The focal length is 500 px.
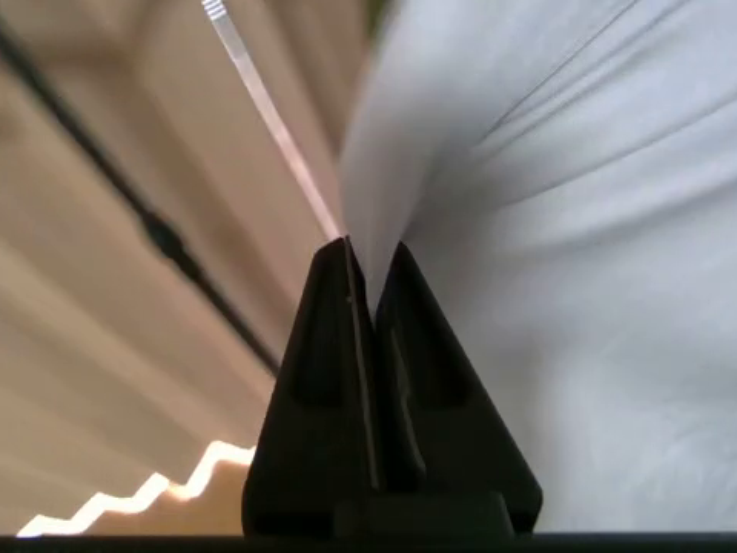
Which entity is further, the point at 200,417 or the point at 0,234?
the point at 200,417

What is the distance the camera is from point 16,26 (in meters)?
0.476

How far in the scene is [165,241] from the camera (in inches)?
20.30

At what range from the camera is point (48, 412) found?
0.943 metres

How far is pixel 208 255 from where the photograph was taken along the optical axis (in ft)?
2.626

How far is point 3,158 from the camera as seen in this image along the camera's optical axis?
0.586 meters

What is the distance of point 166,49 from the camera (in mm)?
573

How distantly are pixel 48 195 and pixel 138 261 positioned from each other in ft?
0.592

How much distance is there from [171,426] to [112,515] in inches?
16.06

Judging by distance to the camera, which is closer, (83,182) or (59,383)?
(83,182)

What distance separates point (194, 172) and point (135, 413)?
0.609 metres

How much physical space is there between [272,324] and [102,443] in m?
0.502

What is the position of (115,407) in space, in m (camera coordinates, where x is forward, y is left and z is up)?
(1.009, 0.531, -0.276)

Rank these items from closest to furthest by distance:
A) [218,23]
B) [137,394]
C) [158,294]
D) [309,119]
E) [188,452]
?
[218,23]
[309,119]
[158,294]
[137,394]
[188,452]

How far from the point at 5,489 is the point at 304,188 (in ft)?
3.318

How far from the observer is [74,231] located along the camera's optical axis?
2.272 feet

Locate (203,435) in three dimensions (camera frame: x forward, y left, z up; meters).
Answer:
(1.202, 0.408, -0.390)

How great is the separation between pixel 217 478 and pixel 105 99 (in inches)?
40.09

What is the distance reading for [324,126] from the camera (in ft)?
2.134

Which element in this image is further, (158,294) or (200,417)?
(200,417)

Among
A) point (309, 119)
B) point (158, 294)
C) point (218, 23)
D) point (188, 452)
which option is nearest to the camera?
point (218, 23)

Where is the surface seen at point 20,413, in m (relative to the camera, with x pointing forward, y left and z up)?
(0.920, 0.680, -0.269)

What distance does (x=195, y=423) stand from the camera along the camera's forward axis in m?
1.154
